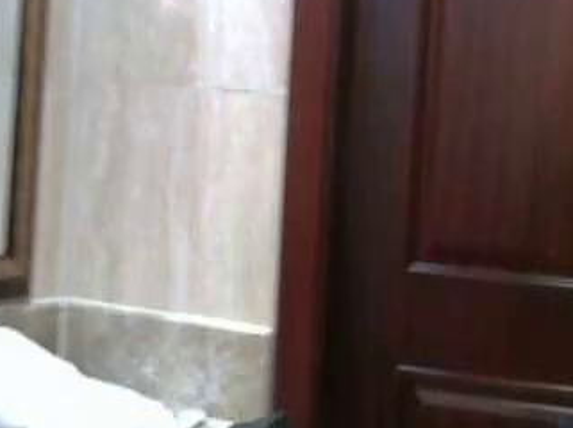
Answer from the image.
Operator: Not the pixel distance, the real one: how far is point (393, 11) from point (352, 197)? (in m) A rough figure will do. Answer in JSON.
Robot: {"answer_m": 0.26}
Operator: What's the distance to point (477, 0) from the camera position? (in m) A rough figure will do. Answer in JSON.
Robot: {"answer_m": 0.98}
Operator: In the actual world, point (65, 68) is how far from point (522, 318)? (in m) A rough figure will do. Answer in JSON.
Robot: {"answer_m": 0.85}
